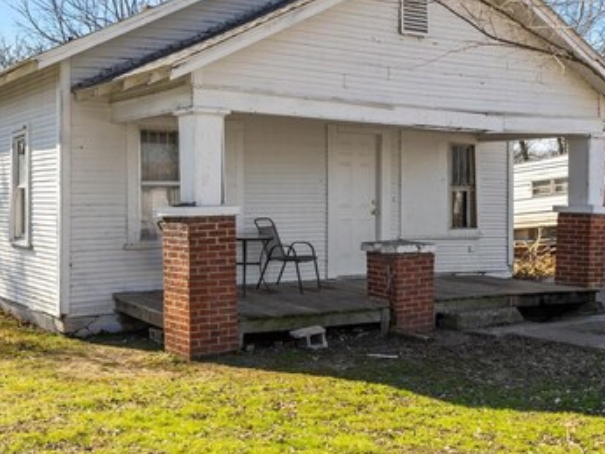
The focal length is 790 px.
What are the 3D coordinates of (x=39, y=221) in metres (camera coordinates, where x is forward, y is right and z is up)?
(9.81, -3.33, 0.07)

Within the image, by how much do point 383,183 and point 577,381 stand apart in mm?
5370

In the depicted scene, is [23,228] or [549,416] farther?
[23,228]

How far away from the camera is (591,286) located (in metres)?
11.3

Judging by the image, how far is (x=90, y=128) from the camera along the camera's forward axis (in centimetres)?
930

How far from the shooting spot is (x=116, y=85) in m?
8.56

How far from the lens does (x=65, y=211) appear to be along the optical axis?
9.11 m

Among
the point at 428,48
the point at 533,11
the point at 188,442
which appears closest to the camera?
the point at 188,442

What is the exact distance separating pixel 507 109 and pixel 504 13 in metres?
4.84

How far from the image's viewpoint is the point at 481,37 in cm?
1056

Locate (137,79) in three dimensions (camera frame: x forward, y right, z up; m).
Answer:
(8.15, -1.73, 1.55)

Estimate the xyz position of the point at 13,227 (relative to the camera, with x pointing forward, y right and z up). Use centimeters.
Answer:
(1077, -403, 0)

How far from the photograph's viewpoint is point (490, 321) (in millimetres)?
10049

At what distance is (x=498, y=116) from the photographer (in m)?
10.7

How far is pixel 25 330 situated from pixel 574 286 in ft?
24.4

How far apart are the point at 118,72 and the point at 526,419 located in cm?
607

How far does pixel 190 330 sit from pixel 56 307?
2376mm

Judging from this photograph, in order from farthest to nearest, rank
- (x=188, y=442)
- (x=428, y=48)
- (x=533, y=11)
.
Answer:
(x=428, y=48) → (x=533, y=11) → (x=188, y=442)

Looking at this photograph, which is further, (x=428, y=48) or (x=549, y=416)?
(x=428, y=48)

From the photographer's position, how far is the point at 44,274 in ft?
31.8

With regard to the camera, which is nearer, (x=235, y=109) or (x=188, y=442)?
(x=188, y=442)

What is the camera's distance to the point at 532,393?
22.2ft

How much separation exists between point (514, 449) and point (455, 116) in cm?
587
